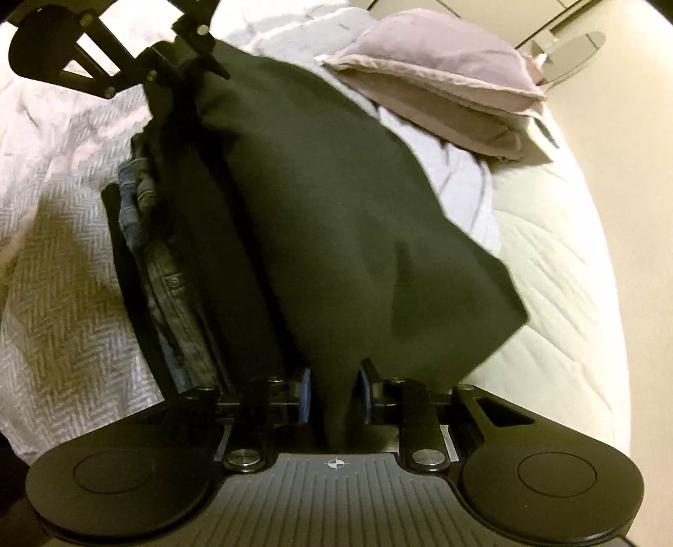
Need depth of the cream quilted mattress located at (559, 269) from the camera. Use cm.
34.3 centimeters
In terms of depth, which comes first from the camera: pixel (295, 233) or pixel (419, 68)?
Pixel (295, 233)
Depth reading at pixel (223, 200)? Use cm.
16.4 centimeters
Work out how far pixel (369, 538) is from the camera's viewpoint. Use cm.
3.7 centimeters
Does pixel (266, 205) sit beyond the 7 centimeters mark from the camera?
Yep
